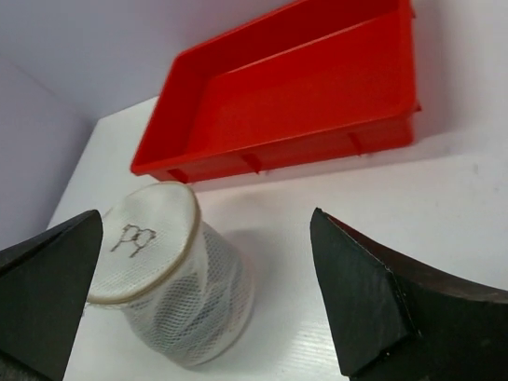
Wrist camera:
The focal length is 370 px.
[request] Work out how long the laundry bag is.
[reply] 213 millimeters
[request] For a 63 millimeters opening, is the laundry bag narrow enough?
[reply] Nope
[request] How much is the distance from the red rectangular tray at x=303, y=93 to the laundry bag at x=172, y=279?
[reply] 363 millimeters
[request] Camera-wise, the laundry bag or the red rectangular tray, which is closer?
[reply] The laundry bag
